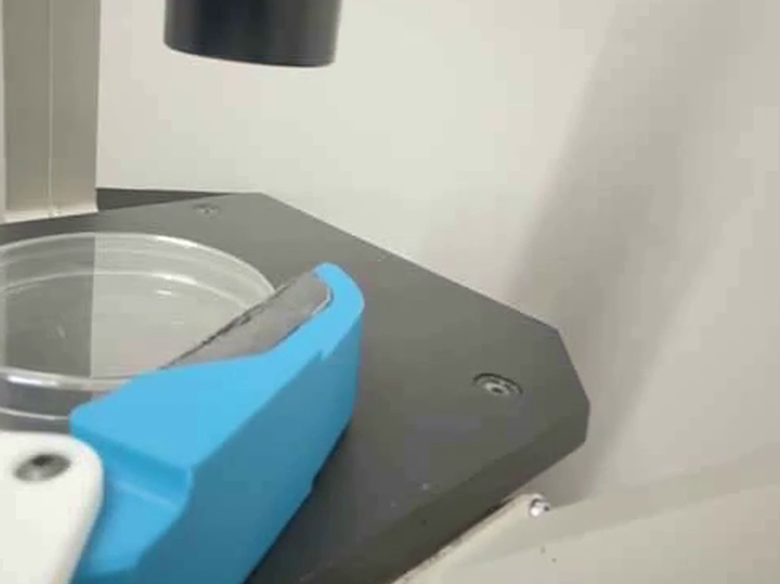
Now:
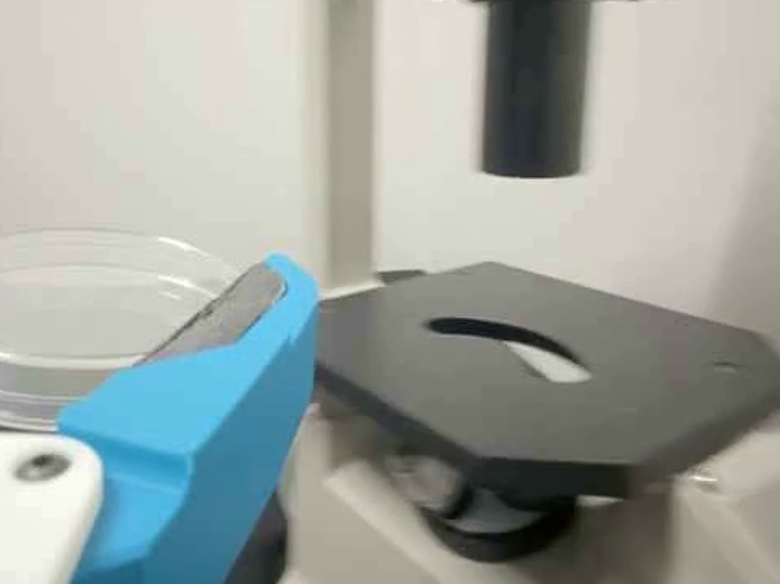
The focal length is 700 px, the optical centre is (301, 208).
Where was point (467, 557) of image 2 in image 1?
out of view
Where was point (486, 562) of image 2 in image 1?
out of view
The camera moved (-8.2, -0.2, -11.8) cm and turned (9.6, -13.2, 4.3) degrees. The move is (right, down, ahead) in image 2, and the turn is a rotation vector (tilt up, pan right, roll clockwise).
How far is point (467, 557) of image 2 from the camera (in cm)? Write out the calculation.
Match in image 1: out of view, so can't triangulate
Depth ~ 29.5 cm
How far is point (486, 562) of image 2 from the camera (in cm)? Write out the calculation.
Match in image 1: out of view, so can't triangulate
Depth ~ 29.1 cm
